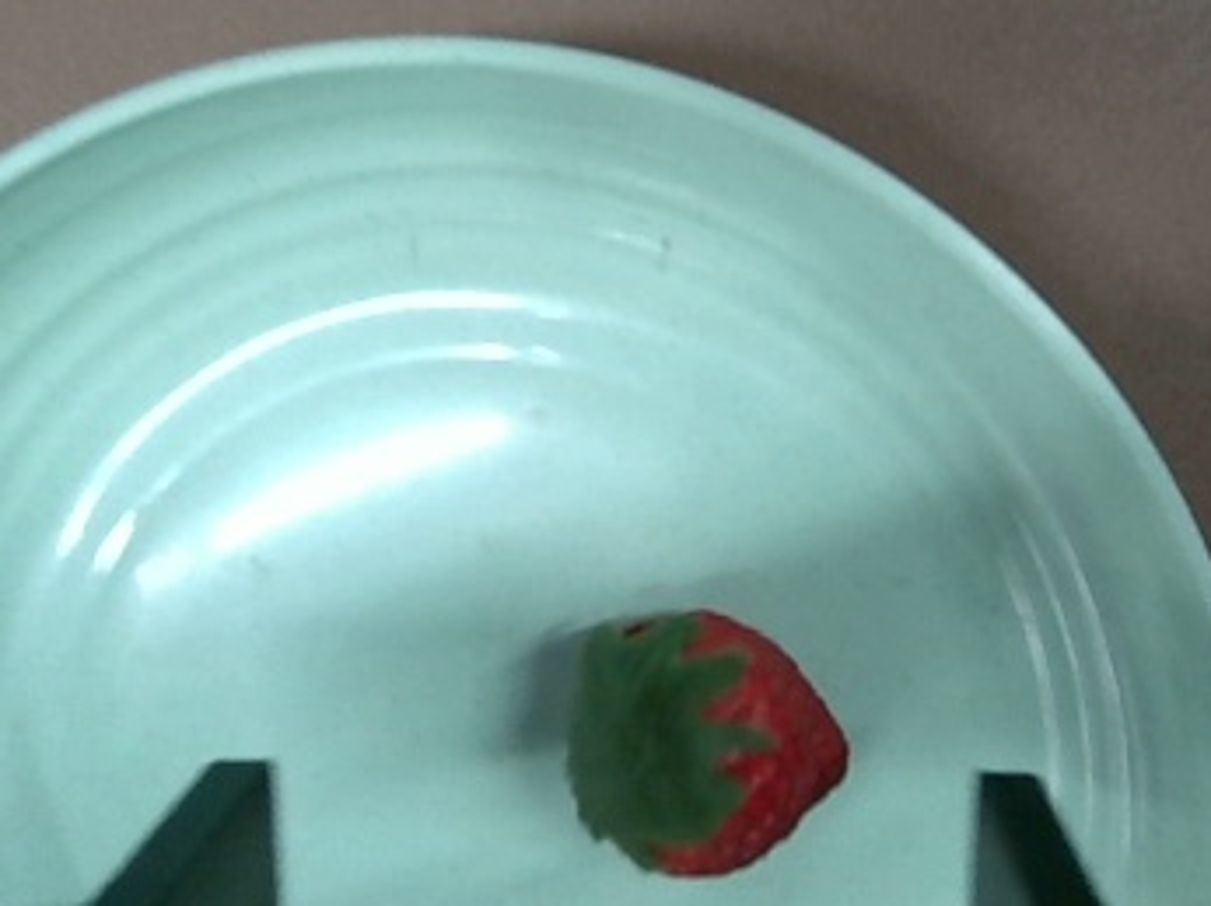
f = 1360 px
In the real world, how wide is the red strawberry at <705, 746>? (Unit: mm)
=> Best guess: 34 mm.
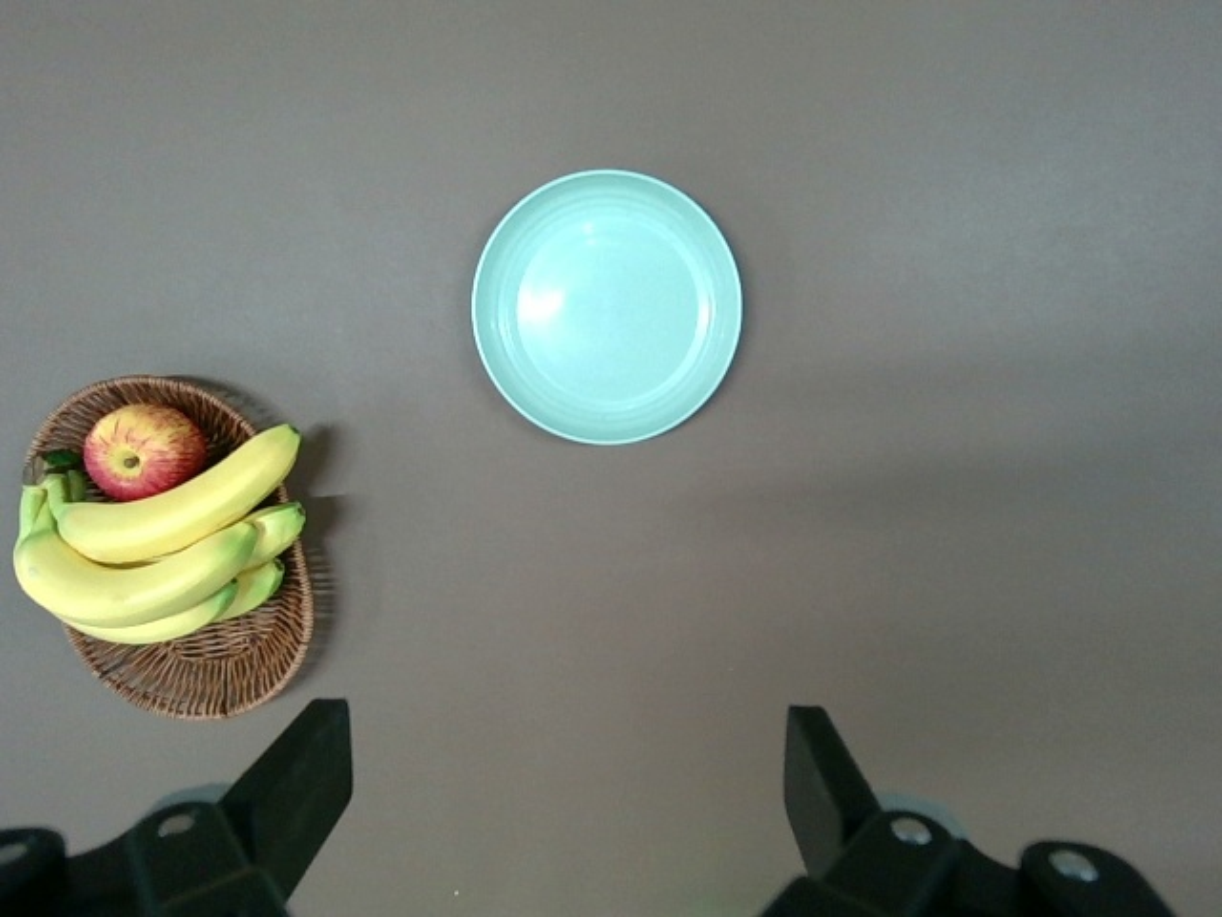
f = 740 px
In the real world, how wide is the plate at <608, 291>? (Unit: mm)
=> Best guess: 199 mm.
